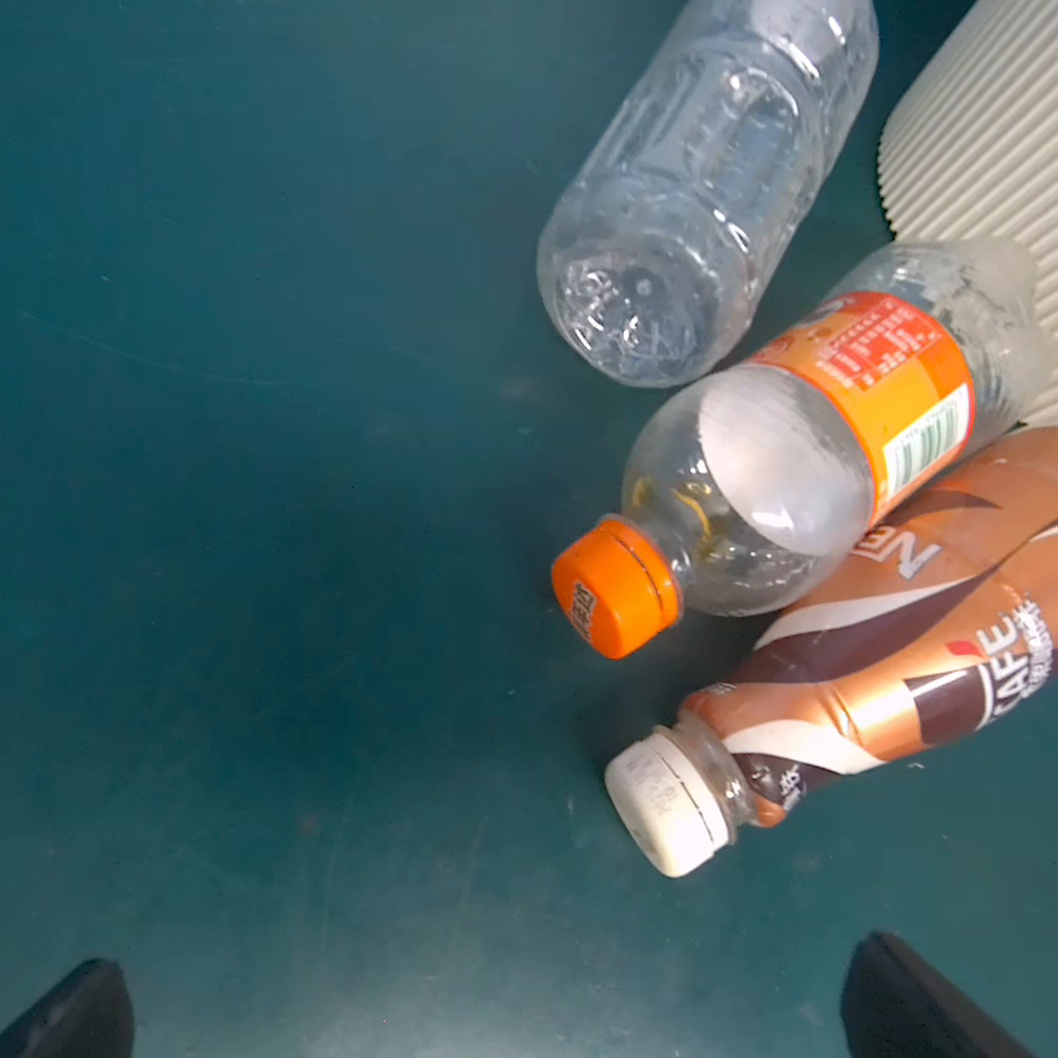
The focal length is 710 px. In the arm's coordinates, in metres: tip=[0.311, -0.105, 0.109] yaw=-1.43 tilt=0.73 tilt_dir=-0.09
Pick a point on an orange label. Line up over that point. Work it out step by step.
Orange label: pixel (878, 357)
Going straight down, the gripper lands at: (392, 863)
Gap right in the picture ≈ 0.115 m
Gap up in the picture ≈ 0.117 m
Picture right, in the arm's axes = (cos(yaw), sin(yaw)) = (cos(-1.43), sin(-1.43)) = (0.140, -0.990)
Picture up, in the arm's axes = (-sin(yaw), cos(yaw)) = (0.990, 0.140)
Move = gap right * picture right + gap up * picture up = 0.115 * (0.140, -0.990) + 0.117 * (0.990, 0.140) = (0.132, -0.097) m
Goal = tip + move = (0.311, -0.105) + (0.132, -0.097) = (0.443, -0.202) m
Length of the move = sqrt(0.132^2 + (-0.097)^2) = 0.164 m
Already lined up (within 0.02 m)? 0.164 >= 0.02, so no
